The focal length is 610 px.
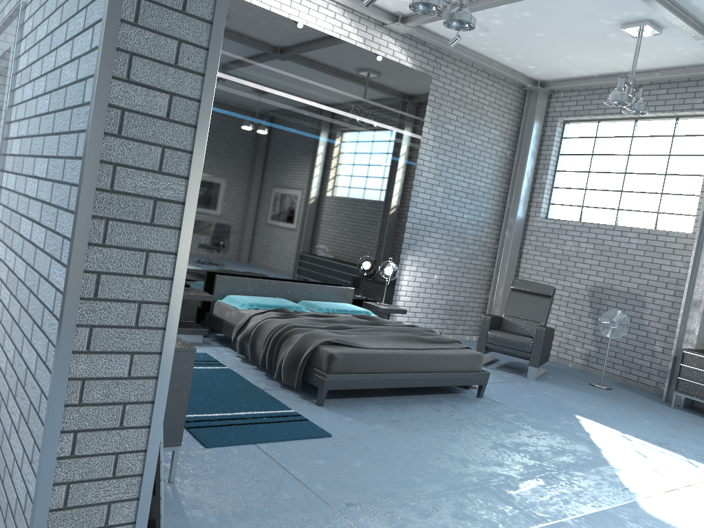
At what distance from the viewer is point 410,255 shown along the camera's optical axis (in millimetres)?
8352

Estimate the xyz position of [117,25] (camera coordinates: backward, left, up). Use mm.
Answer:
(-1537, 590, 602)

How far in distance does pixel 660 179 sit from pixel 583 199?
3.58 feet

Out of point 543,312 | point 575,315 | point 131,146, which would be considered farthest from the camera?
point 575,315

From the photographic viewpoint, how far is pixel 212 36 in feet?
5.53

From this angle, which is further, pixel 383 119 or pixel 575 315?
pixel 575 315

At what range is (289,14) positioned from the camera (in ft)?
22.1

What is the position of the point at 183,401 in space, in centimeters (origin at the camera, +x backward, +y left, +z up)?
(-296, 82, -67)

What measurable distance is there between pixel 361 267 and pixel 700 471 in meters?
4.25

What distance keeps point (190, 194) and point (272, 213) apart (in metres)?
5.13

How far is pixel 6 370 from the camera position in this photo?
215 centimetres

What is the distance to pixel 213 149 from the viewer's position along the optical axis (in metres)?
6.30

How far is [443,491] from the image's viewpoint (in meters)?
3.47

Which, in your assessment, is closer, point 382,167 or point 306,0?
point 306,0

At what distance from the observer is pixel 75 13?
5.99 ft

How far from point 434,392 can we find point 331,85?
3.65m

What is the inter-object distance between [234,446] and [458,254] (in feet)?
19.4

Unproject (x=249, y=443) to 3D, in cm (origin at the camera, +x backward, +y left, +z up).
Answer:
(-367, 62, -108)

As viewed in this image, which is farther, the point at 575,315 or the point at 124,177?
the point at 575,315

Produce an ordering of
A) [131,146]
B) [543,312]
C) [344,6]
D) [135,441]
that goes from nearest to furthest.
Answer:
[131,146], [135,441], [344,6], [543,312]

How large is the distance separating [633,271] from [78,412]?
7.66m

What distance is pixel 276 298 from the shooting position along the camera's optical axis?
260 inches

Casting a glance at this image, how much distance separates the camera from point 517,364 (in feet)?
26.0
